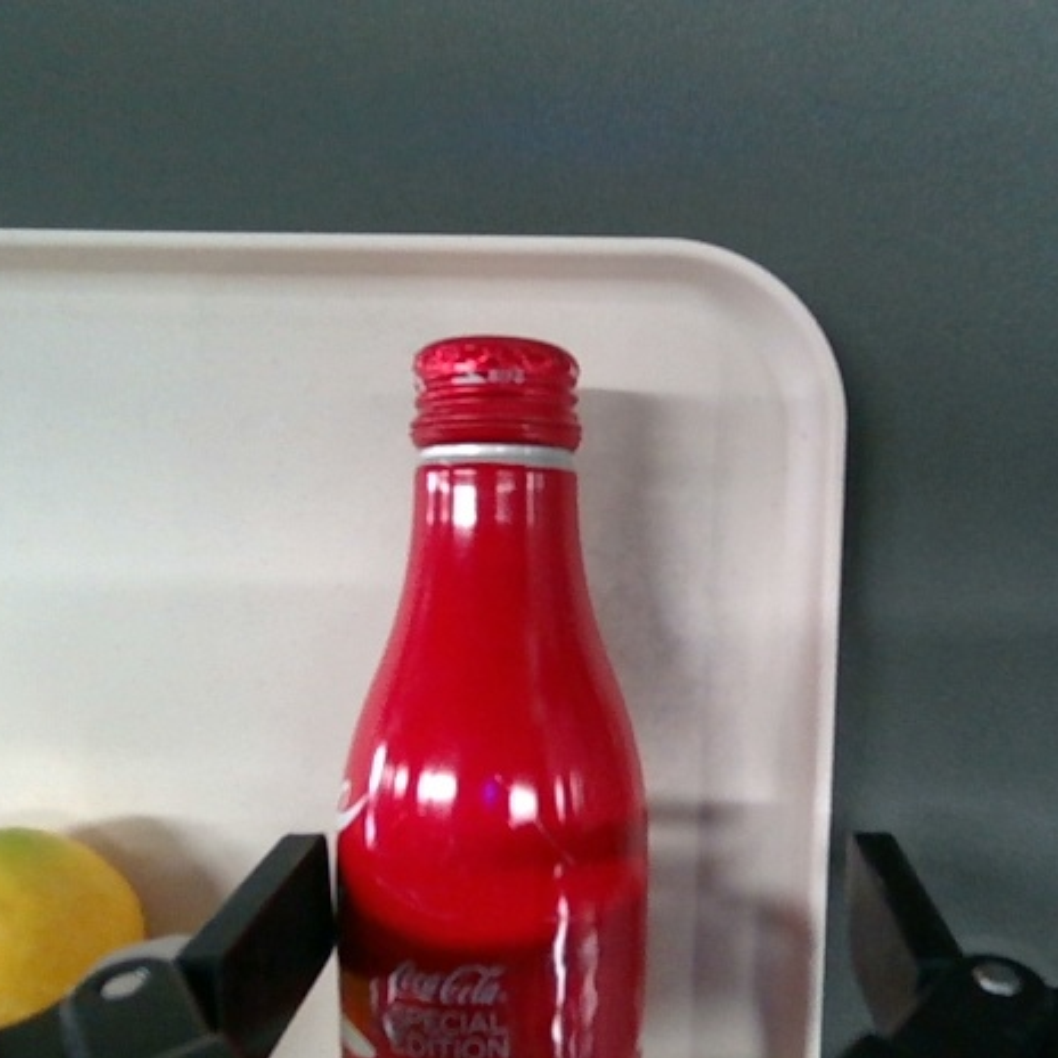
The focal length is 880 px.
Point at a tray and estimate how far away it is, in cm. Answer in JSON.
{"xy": [156, 454], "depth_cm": 18.5}
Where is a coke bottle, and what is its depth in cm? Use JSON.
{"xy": [491, 842], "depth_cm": 12.6}
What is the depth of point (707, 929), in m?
0.178
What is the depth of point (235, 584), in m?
0.184
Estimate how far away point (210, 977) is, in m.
0.105
